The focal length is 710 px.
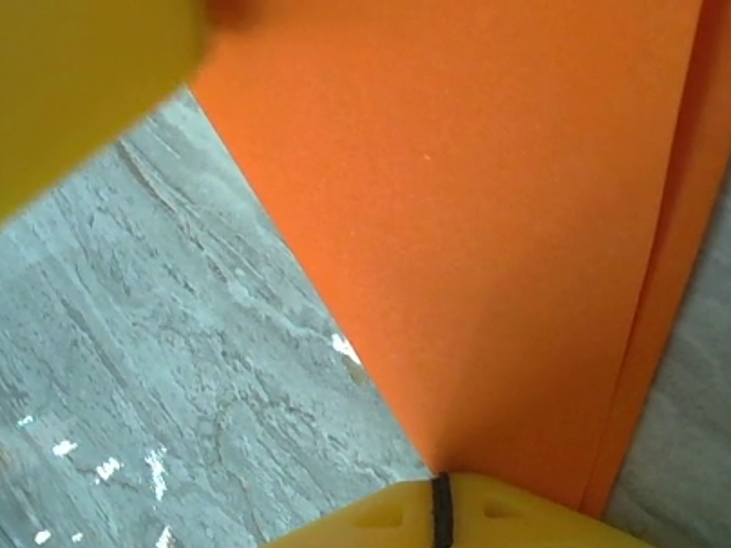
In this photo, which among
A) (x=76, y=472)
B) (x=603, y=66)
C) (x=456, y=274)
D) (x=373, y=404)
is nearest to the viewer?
(x=603, y=66)

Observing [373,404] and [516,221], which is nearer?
[516,221]

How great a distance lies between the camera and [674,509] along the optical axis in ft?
0.233

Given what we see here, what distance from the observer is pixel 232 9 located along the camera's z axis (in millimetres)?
88

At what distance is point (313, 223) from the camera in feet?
0.309

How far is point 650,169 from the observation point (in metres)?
0.059

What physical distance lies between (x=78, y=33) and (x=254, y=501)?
98 mm

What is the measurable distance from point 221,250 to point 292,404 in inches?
1.06

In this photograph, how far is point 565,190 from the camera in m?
0.065

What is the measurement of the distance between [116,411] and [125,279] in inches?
1.69

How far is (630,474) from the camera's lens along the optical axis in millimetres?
74

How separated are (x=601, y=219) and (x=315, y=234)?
0.042 m

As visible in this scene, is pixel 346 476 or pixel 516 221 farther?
pixel 346 476

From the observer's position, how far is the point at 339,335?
10.1cm

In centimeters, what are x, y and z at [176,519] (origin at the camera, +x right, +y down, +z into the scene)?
(-4.3, 5.6, 16.8)

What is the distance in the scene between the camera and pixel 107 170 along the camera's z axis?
5.23 inches

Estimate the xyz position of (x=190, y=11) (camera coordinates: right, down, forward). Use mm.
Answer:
(-17, -26, 71)

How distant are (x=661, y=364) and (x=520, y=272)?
0.017 metres

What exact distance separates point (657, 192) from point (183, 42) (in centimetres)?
4.8

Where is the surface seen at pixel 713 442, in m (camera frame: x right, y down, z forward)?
(0.033, 0.016, 0.065)

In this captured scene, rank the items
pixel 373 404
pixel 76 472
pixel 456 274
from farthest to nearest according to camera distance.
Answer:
pixel 76 472, pixel 373 404, pixel 456 274

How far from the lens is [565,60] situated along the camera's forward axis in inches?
2.36

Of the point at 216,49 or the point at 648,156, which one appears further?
the point at 216,49
